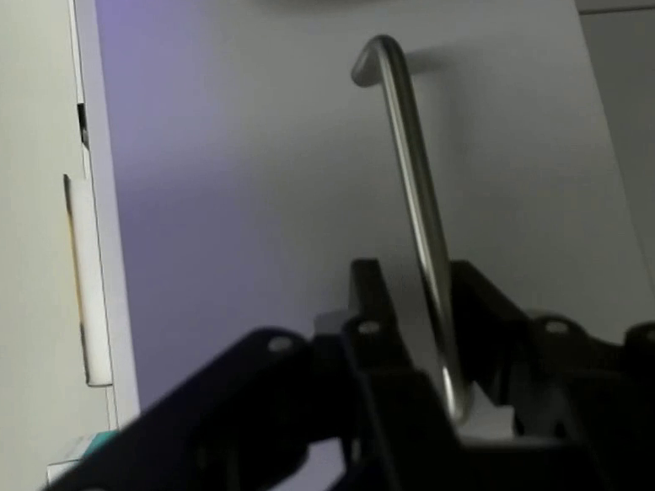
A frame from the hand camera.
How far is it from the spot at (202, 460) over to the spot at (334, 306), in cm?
~8.4 cm
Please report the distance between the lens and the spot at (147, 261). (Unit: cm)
~16.5 cm
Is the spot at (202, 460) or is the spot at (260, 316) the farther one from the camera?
the spot at (260, 316)
